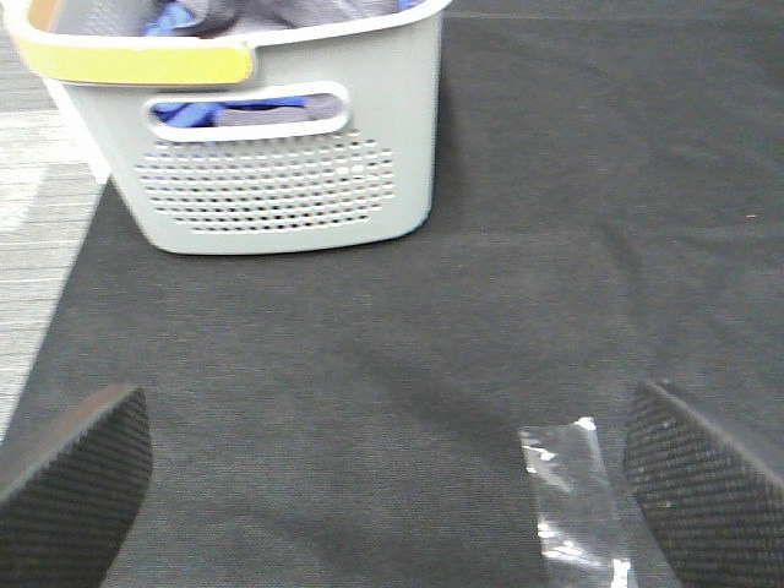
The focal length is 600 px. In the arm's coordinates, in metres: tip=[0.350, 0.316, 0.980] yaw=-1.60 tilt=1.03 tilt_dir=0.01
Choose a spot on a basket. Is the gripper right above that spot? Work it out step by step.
Basket: at (271, 184)
Spot straight below the gripper: below the image
Gap right in the image ≈ -0.088 m
Gap up in the image ≈ 0.252 m
Image right, in the arm's axes = (cos(yaw), sin(yaw)) = (cos(-1.60), sin(-1.60)) = (-0.029, -1.000)
Image up, in the arm's axes = (-sin(yaw), cos(yaw)) = (1.000, -0.029)
Move = gap right × image right + gap up × image up = -0.088 × (-0.029, -1.000) + 0.252 × (1.000, -0.029) = (0.255, 0.081) m
Target = tip + move = (0.350, 0.316) + (0.255, 0.081) = (0.605, 0.397) m
Length of the move = √(0.255² + 0.081²) = 0.268 m
Lined up (within 0.02 m)? 0.268 ≥ 0.02, so no
